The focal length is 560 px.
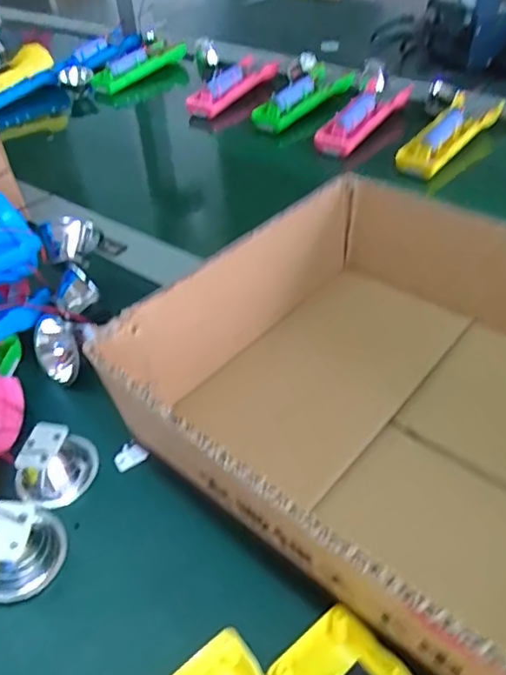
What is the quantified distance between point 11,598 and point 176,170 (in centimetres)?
88.8

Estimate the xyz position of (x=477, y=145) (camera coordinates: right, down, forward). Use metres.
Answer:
(0.237, -0.202, 0.591)

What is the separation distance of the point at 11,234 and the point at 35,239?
0.047ft

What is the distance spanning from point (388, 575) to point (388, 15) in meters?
0.756

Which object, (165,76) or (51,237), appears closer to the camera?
(51,237)

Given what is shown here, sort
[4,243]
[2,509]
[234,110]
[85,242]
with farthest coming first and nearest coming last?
1. [234,110]
2. [85,242]
3. [4,243]
4. [2,509]

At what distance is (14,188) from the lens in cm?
47.2

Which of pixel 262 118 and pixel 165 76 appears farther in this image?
pixel 165 76

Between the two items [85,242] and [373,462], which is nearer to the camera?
[373,462]

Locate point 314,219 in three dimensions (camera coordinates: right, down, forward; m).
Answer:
(0.038, -0.073, 0.350)

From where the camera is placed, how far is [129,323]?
27.3 cm

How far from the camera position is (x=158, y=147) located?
3.172ft

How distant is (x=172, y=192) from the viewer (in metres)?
1.115

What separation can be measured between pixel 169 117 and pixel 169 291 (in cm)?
68.0

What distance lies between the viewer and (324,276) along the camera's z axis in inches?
15.12

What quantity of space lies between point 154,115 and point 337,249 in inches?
22.93

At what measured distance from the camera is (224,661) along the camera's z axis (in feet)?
0.774

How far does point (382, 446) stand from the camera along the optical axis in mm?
300

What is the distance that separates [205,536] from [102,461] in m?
0.076

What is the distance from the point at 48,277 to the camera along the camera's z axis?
1.252 feet

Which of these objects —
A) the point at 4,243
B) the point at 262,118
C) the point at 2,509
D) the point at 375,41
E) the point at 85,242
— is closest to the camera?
the point at 2,509

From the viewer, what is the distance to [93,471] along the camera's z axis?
31.3cm

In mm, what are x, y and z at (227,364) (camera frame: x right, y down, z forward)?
(-16, 16, 342)
